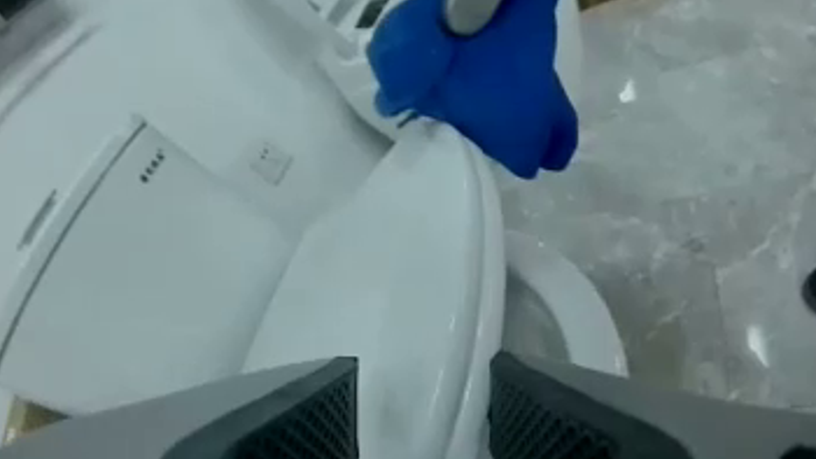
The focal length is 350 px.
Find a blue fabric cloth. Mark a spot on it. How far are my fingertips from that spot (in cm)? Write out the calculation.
Where the fingertips would meet: pixel (448, 341), depth ≈ 11.0 cm
Blue fabric cloth: pixel (490, 85), depth ≈ 19.1 cm
Ahead = object depth − fingertip depth = 19.1 − 11.0 = 8.1 cm
Right of the fingertips ≈ 2.9 cm
Down from the fingertips ≈ -10.6 cm
Total distance = √(ahead² + right² + down²) = √(8.1² + 2.9² + (-10.6)²) = 13.7 cm
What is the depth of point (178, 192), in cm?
39.7
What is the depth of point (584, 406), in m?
0.06
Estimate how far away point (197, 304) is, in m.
0.39
